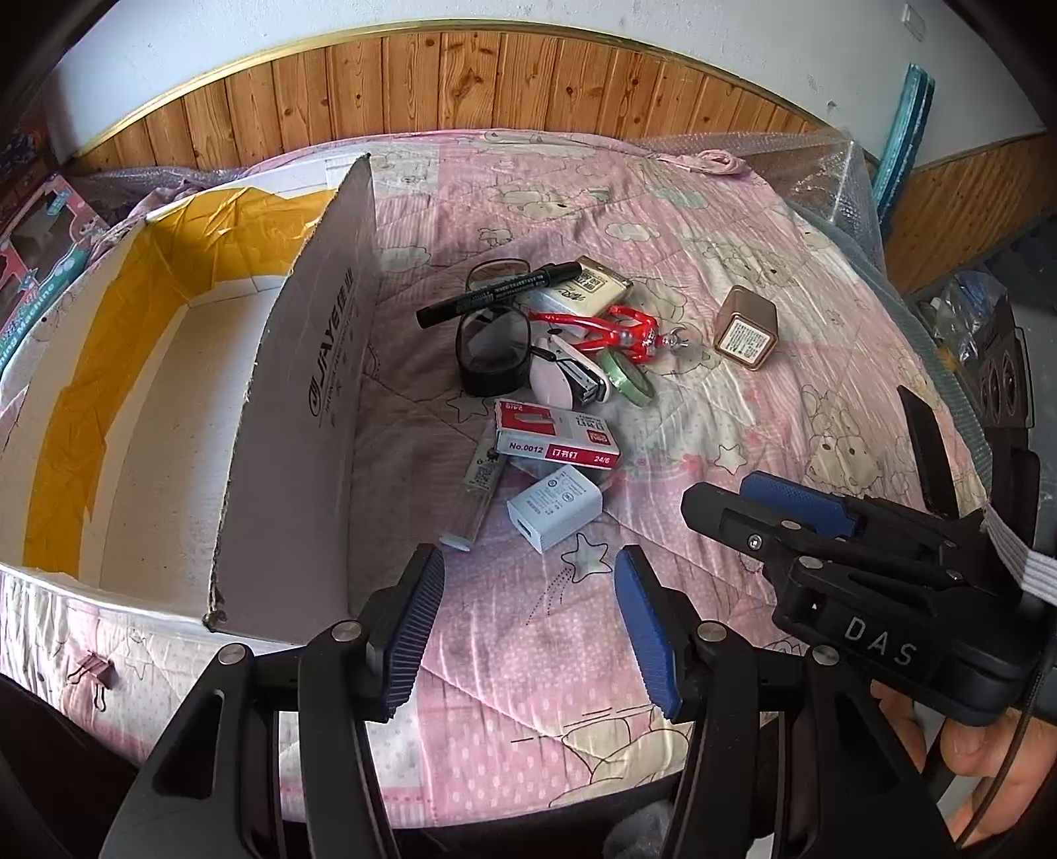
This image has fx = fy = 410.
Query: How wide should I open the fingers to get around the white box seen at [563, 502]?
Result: 4.6 centimetres
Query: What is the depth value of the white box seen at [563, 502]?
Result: 21.2 centimetres
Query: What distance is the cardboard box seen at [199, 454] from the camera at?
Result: 21.6 centimetres
